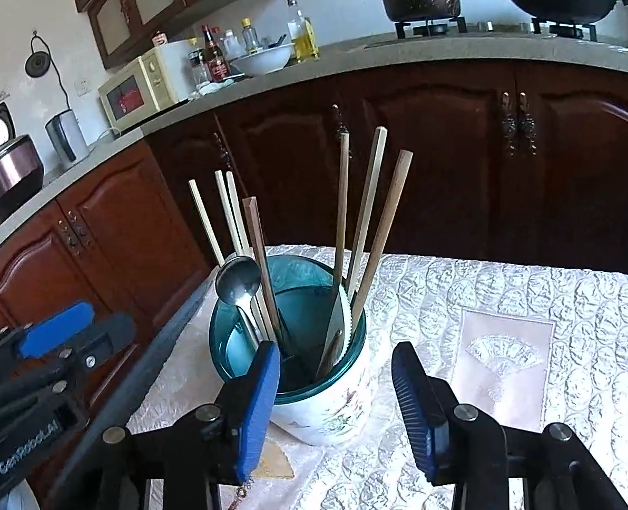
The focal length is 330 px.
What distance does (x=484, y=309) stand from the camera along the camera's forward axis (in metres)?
0.30

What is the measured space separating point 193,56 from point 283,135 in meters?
0.65

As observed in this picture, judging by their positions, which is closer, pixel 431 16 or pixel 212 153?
pixel 431 16

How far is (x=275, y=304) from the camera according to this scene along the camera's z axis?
0.28 metres

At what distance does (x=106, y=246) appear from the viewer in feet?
3.17

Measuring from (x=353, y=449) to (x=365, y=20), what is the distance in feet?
4.33

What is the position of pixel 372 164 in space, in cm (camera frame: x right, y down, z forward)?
(3.7, -5.8, 20.2)

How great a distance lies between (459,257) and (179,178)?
0.99m

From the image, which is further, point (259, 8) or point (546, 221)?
point (259, 8)

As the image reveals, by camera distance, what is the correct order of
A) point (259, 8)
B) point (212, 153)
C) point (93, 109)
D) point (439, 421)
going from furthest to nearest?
point (93, 109), point (259, 8), point (212, 153), point (439, 421)

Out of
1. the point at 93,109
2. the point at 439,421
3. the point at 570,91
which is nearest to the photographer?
the point at 439,421

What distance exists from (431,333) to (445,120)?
1.739 feet

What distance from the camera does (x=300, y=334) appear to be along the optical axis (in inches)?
10.95

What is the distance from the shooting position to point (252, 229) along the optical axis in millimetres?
262

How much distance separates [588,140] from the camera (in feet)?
1.60

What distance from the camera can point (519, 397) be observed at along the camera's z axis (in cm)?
23.4

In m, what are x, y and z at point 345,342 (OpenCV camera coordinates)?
(0.021, 0.059, 0.214)

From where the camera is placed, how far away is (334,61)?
0.64 meters

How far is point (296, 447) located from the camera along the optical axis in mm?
268

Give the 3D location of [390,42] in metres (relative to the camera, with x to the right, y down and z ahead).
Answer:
(0.170, -0.500, 0.625)

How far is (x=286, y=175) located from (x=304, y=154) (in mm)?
100

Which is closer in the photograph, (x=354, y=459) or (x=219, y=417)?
(x=219, y=417)

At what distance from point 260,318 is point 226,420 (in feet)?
0.64
